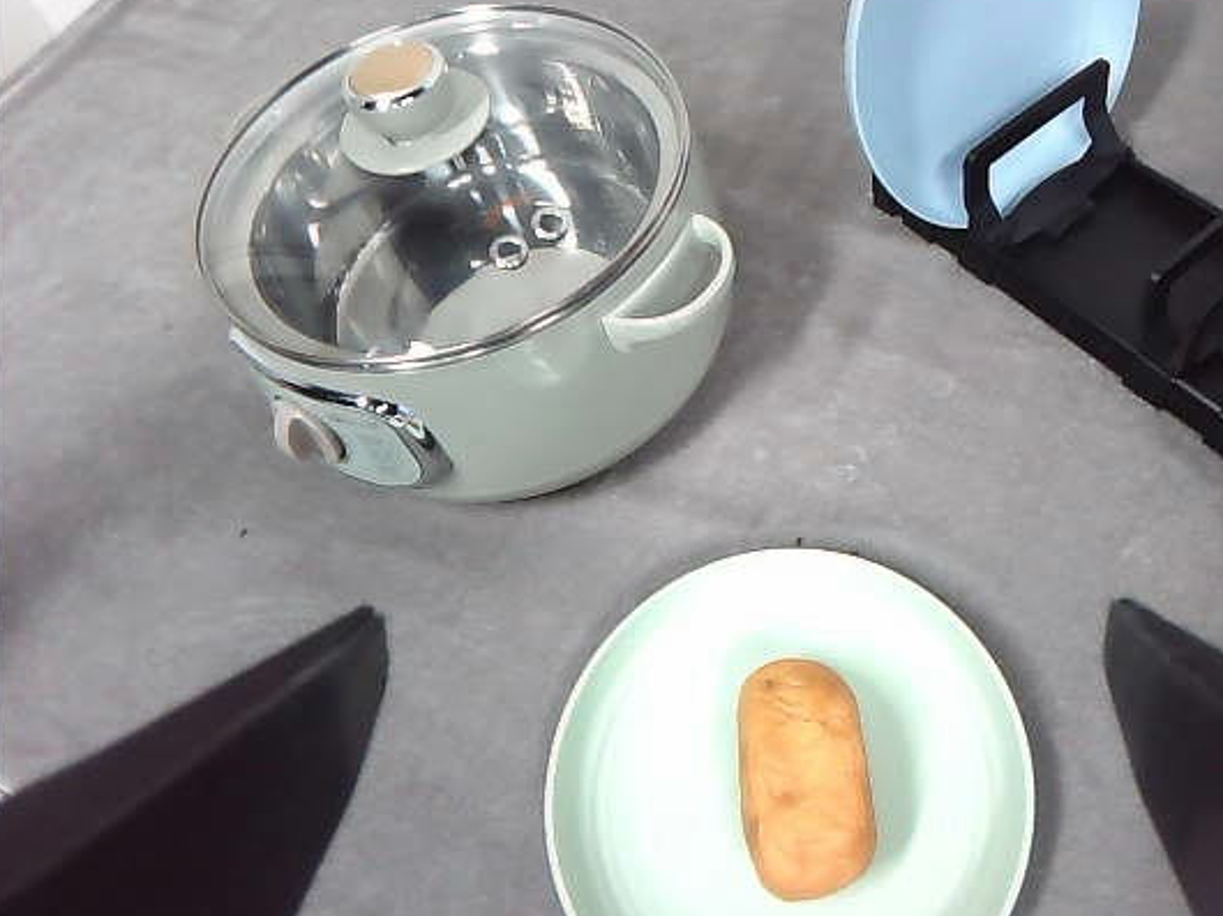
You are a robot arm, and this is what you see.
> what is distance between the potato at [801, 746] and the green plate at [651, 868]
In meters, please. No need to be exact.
About 0.09 m, straight-line.
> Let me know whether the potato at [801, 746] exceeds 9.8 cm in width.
No.
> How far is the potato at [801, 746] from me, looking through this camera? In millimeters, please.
The camera is 403 mm from the potato at [801, 746].
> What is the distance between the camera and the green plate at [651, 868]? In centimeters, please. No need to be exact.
43 cm, roughly.
